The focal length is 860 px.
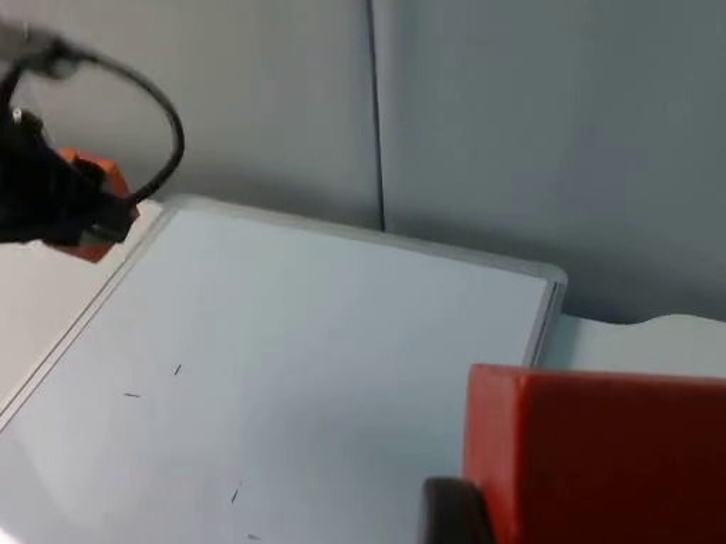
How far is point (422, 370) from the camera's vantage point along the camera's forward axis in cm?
69.0

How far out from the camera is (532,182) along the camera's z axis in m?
0.743

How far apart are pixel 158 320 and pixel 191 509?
201 mm

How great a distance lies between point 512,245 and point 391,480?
27.7cm

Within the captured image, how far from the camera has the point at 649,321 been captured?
0.735 meters

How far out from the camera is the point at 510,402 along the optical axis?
0.354 ft

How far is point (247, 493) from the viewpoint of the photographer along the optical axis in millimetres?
611

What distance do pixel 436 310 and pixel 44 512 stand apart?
0.348 m

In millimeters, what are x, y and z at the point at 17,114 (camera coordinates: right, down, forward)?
(-192, -88, 482)

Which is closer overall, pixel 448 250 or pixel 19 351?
pixel 19 351

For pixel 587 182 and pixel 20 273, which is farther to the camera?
pixel 20 273

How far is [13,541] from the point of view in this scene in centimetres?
59.2

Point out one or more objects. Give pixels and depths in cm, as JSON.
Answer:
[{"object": "red cube", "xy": [635, 489], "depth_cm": 10.4}]

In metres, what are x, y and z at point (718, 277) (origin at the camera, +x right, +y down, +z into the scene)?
(0.293, 0.005, 0.734)

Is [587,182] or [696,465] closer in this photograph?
[696,465]

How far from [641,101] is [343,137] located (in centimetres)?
26.0

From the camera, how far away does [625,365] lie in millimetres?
699

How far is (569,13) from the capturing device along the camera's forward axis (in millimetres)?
634
